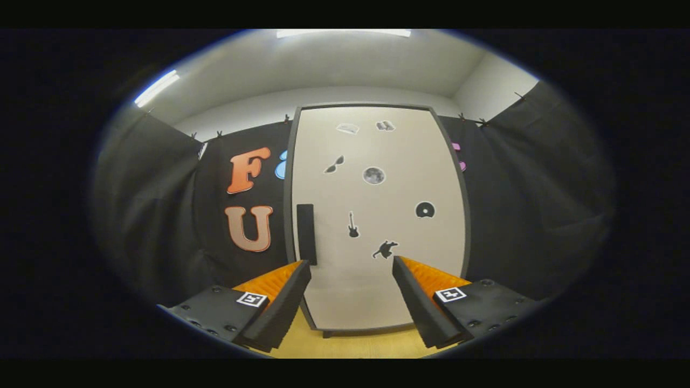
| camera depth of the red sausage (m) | not in frame |
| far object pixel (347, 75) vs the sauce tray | no sauce tray in view |
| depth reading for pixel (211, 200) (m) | 0.835 |
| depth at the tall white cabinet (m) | 0.345 |
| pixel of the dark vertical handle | (306, 234) |
